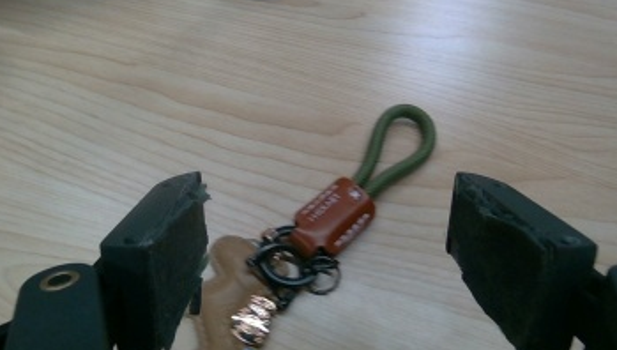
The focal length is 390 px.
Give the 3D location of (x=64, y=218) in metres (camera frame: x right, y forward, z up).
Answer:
(-0.112, 0.172, -0.020)

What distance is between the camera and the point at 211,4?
26.1 centimetres

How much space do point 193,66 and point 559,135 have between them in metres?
0.212

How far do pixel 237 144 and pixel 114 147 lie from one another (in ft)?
0.209

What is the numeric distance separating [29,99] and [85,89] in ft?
0.099

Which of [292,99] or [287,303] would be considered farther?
[292,99]

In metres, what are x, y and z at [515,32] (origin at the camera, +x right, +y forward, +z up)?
(0.139, 0.261, 0.096)

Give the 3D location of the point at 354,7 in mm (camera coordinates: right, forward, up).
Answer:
(32, 266, 115)

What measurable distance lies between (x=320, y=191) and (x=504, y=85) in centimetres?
13.6

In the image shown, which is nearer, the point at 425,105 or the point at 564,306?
the point at 564,306

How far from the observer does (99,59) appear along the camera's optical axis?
0.746ft

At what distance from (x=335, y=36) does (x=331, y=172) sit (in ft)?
0.343

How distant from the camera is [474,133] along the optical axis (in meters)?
0.213

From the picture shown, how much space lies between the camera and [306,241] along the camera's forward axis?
16.1 cm

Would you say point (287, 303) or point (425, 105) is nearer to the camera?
point (287, 303)

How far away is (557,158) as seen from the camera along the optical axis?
20.7 cm

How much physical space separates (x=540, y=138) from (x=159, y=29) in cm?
23.7

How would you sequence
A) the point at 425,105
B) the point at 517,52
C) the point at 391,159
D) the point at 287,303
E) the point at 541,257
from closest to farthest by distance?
the point at 541,257
the point at 287,303
the point at 391,159
the point at 425,105
the point at 517,52

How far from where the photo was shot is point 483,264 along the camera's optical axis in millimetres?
86

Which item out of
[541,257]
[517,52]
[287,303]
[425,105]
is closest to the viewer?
[541,257]

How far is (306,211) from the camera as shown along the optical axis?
0.560ft

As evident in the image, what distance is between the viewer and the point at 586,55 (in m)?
0.253

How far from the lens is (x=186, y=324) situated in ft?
0.494
